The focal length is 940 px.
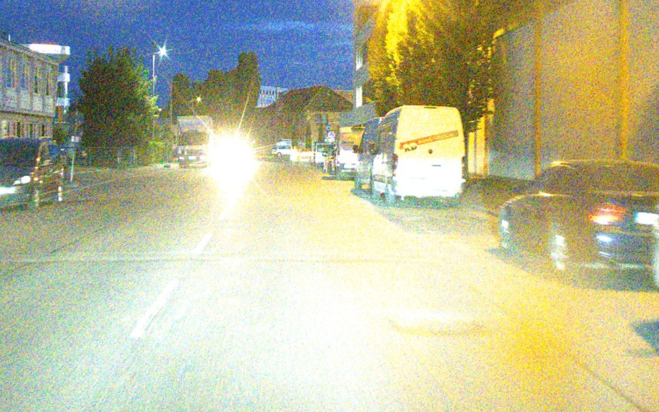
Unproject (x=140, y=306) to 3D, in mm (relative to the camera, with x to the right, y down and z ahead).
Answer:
(-1769, 896, 8816)

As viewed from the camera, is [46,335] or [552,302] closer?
[46,335]

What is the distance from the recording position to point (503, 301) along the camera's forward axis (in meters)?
9.50

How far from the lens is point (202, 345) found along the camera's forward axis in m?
7.14

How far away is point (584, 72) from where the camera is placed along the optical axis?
1160 inches

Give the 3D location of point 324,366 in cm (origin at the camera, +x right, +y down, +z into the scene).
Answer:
(-4, 105, 656)

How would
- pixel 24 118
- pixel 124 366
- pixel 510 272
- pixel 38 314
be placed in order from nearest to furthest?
pixel 124 366, pixel 38 314, pixel 510 272, pixel 24 118

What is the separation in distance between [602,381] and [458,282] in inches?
174

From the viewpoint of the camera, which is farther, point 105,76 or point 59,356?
point 105,76

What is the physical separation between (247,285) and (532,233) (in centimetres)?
467

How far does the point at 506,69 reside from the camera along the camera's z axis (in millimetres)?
39118

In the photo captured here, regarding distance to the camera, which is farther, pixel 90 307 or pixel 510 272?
pixel 510 272

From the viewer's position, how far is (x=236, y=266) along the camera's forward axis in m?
11.9

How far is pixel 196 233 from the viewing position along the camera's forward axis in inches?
636

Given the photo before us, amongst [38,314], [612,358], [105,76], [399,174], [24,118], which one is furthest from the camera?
[105,76]

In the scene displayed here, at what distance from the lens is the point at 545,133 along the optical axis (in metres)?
33.7

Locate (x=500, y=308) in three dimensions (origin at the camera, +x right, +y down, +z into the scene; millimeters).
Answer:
(1623, 924, 9098)

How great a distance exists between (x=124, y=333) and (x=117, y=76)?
68767mm

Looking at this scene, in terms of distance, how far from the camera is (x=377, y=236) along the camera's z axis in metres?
16.3

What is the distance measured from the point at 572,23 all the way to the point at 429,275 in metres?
21.3

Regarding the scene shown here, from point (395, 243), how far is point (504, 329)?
738cm

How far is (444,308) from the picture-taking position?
358 inches

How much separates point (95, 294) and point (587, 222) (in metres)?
5.59
